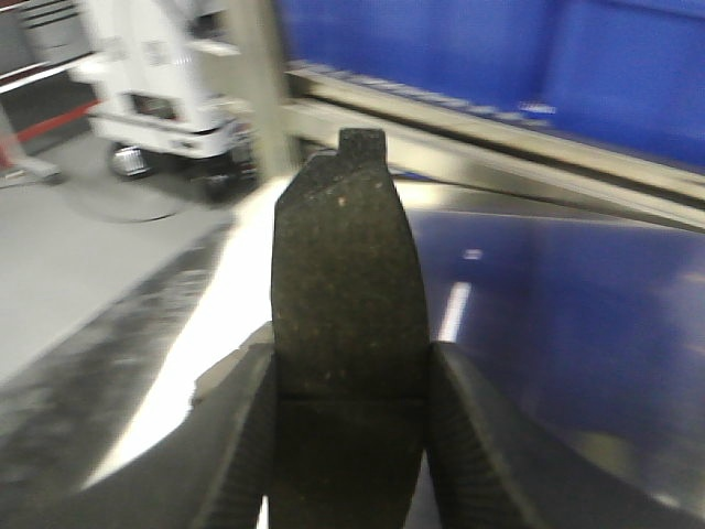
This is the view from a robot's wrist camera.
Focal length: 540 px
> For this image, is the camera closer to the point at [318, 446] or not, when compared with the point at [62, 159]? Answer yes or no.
yes
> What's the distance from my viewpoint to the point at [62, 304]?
73.5 inches
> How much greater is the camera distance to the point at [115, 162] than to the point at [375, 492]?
94.6 inches
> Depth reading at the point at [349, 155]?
4.8 inches
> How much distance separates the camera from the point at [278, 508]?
4.7 inches
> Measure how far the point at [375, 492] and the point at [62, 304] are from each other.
79.2 inches
